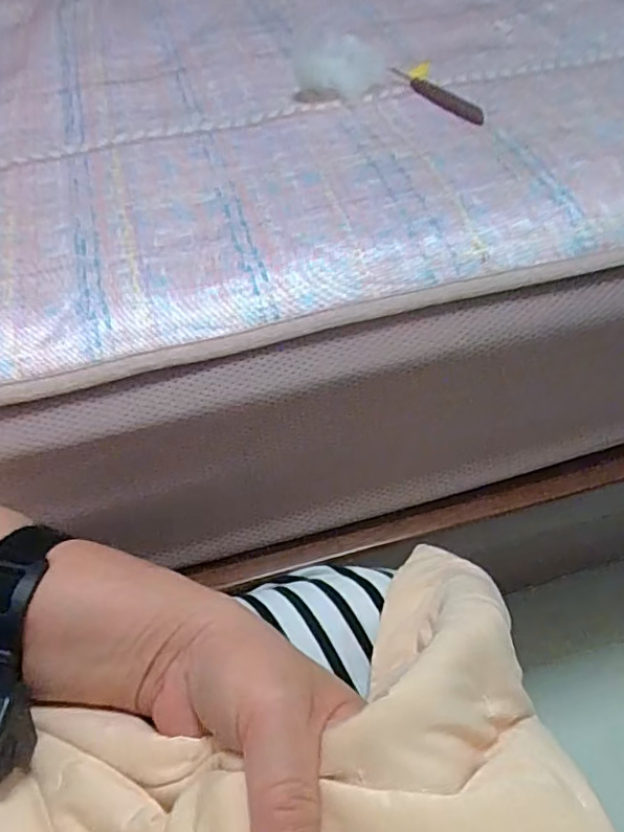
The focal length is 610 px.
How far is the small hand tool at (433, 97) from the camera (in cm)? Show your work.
Opposite edges: (391, 70), (484, 120)
Physical size parallel to the image plane ≈ 8.9 cm
Size in the image = √((484 - 391)² + (120 - 70)²) = 106 px
Distance = focal length · physical size / size in the image = 610 · 8.9 / 106 = 51.2 cm
